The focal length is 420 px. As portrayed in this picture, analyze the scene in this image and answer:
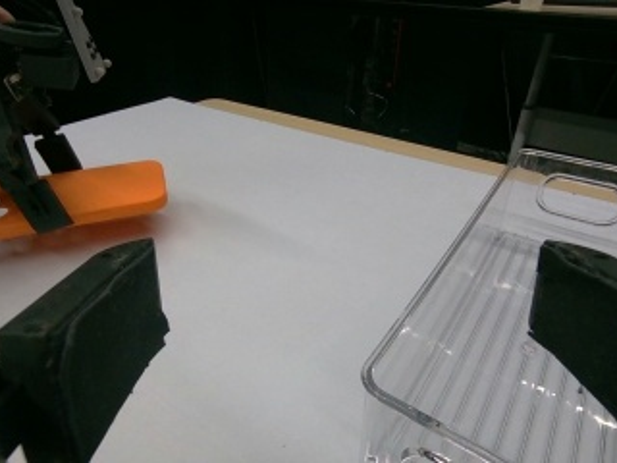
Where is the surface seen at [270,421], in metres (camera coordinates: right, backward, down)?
(-0.019, -0.209, 0.095)

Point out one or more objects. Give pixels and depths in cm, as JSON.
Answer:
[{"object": "case", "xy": [93, 197], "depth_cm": 31.7}]

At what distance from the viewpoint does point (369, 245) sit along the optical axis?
338mm

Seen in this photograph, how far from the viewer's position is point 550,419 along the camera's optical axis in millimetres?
207

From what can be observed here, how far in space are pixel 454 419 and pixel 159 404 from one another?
150mm

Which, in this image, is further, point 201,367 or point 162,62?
point 162,62

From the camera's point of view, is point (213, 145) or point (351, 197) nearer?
point (351, 197)

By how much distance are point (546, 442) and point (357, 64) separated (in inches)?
76.47

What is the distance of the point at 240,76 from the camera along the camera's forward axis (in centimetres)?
163.2

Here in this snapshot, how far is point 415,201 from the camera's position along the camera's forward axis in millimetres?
399

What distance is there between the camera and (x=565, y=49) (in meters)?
1.486

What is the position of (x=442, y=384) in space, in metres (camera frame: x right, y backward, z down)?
(0.072, -0.225, 0.083)

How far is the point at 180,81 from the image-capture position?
1355 mm

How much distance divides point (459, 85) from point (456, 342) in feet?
5.267

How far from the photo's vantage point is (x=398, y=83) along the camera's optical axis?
2070mm

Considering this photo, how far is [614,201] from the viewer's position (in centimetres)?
29.8

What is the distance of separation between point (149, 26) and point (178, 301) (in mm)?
1154
